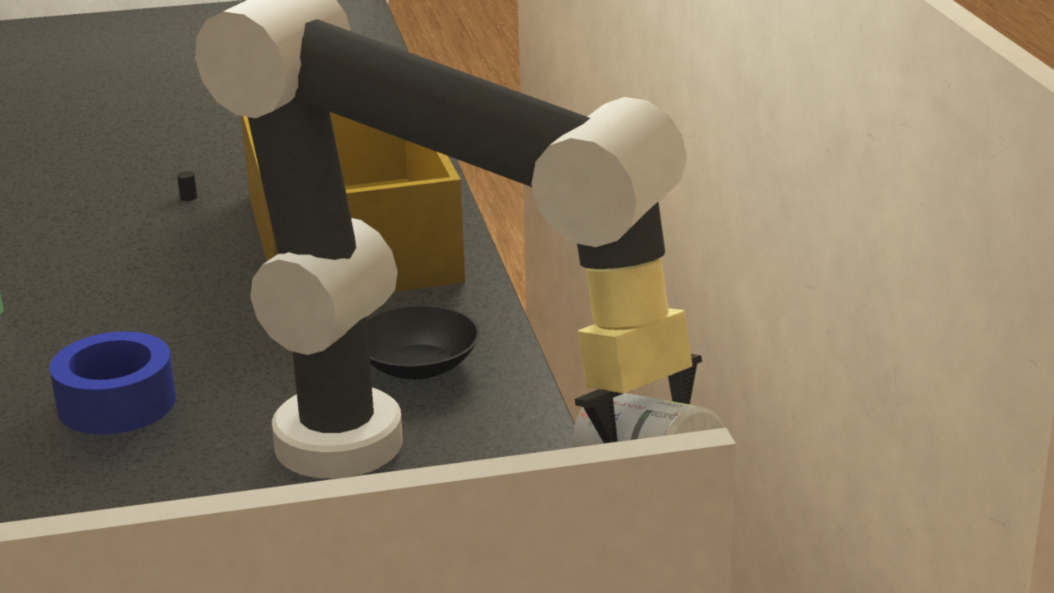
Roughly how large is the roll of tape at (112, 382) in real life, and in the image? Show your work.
True size ~ 10.8 cm
Edge pixels: (53, 391), (172, 374)
Size in pixels = sqrt((172 - 53)**2 + (391 - 374)**2) = 120 px
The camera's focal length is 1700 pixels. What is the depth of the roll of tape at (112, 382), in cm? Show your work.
Depth = focal length * true size / size in pixels = 1700 * 10.8 / 120 = 153.0 cm
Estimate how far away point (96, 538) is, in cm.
102.6
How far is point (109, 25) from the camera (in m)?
2.653
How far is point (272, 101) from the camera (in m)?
1.341
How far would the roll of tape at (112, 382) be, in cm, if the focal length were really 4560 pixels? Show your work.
Depth = focal length * true size / size in pixels = 4560 * 10.8 / 120 = 410.4 cm
